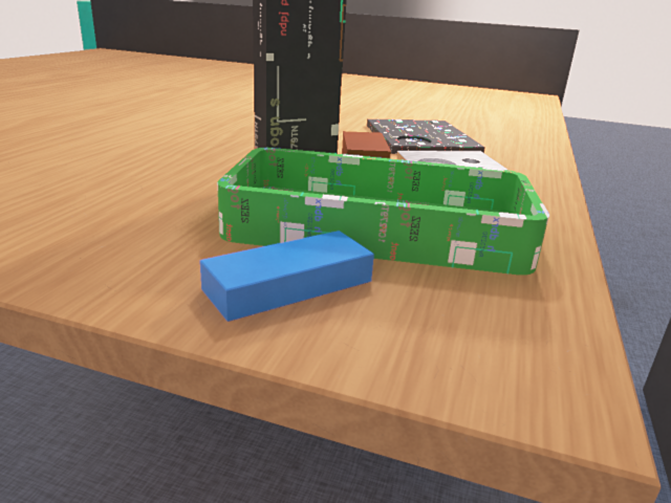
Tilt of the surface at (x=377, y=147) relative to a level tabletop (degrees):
2
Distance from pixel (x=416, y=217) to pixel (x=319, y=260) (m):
0.078
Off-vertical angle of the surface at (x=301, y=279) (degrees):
0
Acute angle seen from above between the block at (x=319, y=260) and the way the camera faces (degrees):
55
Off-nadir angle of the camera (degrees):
64
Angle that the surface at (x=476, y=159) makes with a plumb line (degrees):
86
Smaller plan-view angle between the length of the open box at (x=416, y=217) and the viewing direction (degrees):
83
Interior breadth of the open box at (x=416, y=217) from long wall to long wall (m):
0.097
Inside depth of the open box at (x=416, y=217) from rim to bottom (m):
0.033
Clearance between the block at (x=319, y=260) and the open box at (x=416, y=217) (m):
0.005
